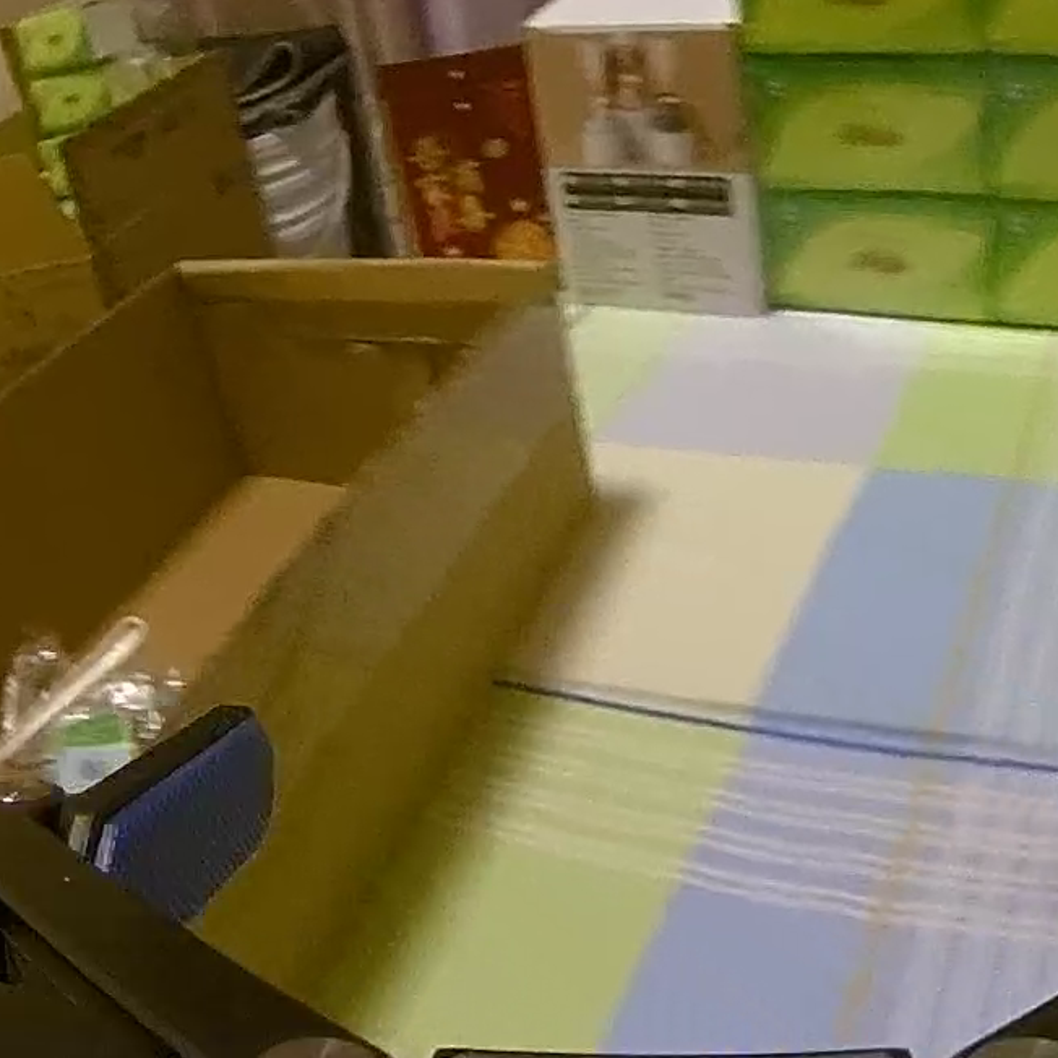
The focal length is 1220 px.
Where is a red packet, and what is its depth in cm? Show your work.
Pixel: (471, 172)
Edge pixels: (396, 174), (539, 151)
Size in pixels = √((539 - 396)² + (174 - 151)²) = 145 px
Physical size ≈ 9.0 cm
Depth = focal length · physical size / size in pixels = 1220 · 9.0 / 145 = 75.7 cm
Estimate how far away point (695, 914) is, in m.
0.37
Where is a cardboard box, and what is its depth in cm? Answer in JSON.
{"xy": [408, 458], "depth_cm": 39.3}
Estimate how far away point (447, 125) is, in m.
0.70
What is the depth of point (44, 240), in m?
1.14
